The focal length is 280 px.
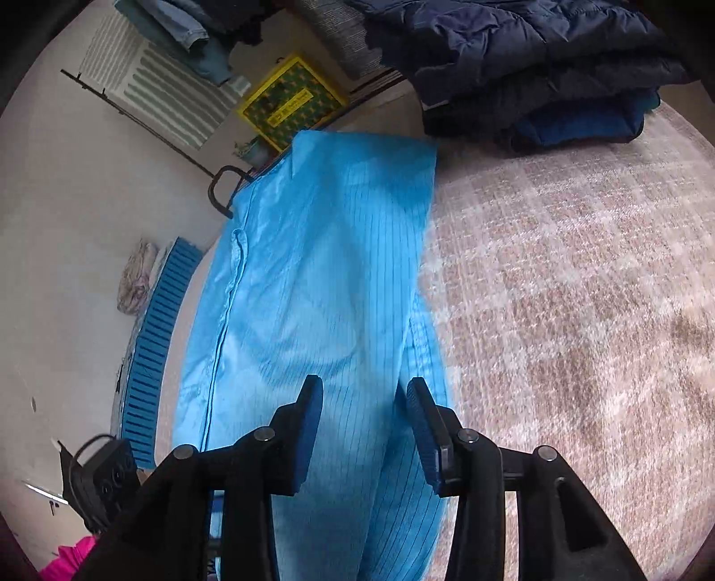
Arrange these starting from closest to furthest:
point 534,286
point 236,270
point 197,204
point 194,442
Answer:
point 534,286, point 194,442, point 236,270, point 197,204

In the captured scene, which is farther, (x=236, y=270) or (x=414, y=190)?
(x=236, y=270)

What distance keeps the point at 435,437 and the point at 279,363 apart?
18.8 centimetres

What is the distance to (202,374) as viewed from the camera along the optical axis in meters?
0.35

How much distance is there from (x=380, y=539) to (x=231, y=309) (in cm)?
33.4

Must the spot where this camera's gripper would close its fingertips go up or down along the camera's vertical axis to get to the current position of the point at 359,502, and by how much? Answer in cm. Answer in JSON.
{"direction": "down", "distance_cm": 7.8}

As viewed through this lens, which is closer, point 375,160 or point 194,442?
point 375,160

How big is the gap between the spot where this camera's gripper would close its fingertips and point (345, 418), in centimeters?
4.9

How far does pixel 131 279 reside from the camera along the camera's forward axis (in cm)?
170.4

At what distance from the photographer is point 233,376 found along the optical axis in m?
0.28

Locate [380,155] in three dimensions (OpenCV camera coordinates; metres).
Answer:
(0.020, -0.158, 0.249)

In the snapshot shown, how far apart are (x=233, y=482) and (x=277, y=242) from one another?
330 mm

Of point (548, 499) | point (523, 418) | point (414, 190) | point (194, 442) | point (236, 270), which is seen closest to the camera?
point (548, 499)

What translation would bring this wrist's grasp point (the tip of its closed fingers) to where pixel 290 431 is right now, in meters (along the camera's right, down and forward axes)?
(-0.024, 0.004, -0.045)

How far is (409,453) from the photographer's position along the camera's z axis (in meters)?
0.14

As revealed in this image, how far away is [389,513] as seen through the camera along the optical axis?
0.12m

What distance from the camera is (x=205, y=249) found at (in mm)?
2131

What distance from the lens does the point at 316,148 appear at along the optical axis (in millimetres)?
405

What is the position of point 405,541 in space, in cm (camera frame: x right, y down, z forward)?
(2.5, 12.8, 11.1)

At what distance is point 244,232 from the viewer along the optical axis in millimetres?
420

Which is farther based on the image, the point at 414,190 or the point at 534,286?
the point at 414,190

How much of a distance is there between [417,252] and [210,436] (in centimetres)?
30.6

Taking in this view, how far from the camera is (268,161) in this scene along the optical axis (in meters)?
1.02

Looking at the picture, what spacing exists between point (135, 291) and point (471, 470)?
267.5 cm

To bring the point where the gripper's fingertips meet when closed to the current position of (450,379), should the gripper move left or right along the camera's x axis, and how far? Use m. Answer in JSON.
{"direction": "right", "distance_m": 0.051}

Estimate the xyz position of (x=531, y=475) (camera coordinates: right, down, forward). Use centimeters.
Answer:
(5.2, 5.0, 6.0)

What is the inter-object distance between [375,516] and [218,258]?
1.776ft
